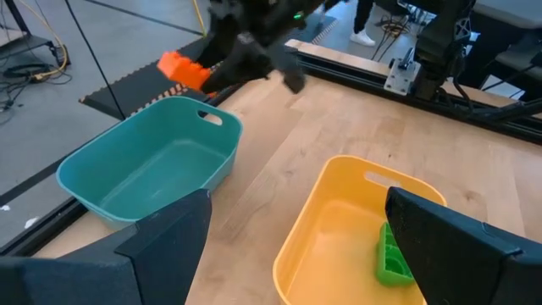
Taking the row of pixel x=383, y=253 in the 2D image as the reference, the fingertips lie above it.
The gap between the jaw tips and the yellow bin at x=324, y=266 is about 24.6 cm.
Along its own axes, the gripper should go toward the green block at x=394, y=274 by 11.9 cm right and 16.4 cm down.
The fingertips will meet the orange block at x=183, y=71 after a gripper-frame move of 10.8 cm left, 3.9 cm up and 21.1 cm forward.
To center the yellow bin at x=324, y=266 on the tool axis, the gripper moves 5.0 cm right and 17.8 cm down.
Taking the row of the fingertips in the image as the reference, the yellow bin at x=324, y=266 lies below it.
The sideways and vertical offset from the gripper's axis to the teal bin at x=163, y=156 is 18.4 cm left and 9.3 cm down.
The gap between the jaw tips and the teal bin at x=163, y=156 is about 36.8 cm.
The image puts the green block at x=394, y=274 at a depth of 29.1 cm.
